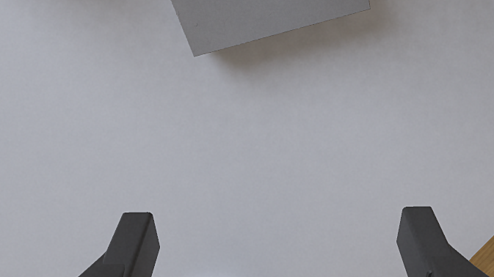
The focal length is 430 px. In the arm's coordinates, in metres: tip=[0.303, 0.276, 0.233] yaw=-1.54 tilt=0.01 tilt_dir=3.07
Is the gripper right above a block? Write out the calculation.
Block: pixel (258, 8)
Going straight down, the gripper lands at: (276, 66)
Error right in the image ≈ -0.009 m
Error up in the image ≈ 0.041 m
Image right, in the arm's axes = (cos(yaw), sin(yaw)) = (cos(-1.54), sin(-1.54)) = (0.031, -1.000)
Image up, in the arm's axes = (-sin(yaw), cos(yaw)) = (1.000, 0.031)
Move = error right × image right + error up × image up = -0.009 × (0.031, -1.000) + 0.041 × (1.000, 0.031) = (0.041, 0.010) m
New position = tip + move = (0.303, 0.276) + (0.041, 0.010) = (0.344, 0.286) m
Length of the move = √(0.041² + 0.010²) = 0.042 m
Lined up (within 0.02 m)? 0.042 ≥ 0.02, so no
